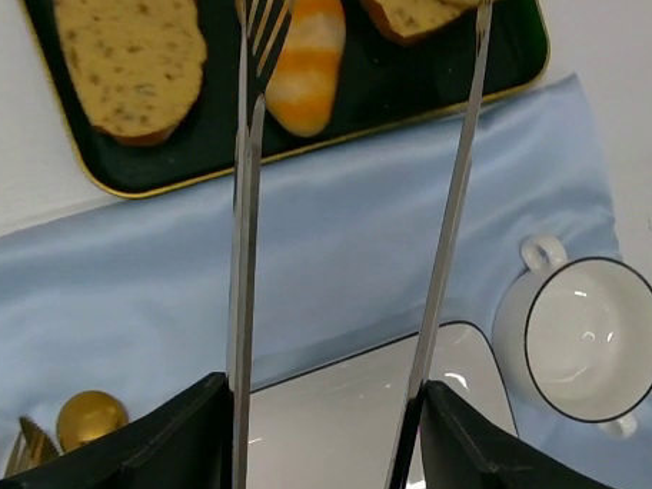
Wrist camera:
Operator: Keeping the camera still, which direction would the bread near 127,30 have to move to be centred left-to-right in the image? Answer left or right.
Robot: right
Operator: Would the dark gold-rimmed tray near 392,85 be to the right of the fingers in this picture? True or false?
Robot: True
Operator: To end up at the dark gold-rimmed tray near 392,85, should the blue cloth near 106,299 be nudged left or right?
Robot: right
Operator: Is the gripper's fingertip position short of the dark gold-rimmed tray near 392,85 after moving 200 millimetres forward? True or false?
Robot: True
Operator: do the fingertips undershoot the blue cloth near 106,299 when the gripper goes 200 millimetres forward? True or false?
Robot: False
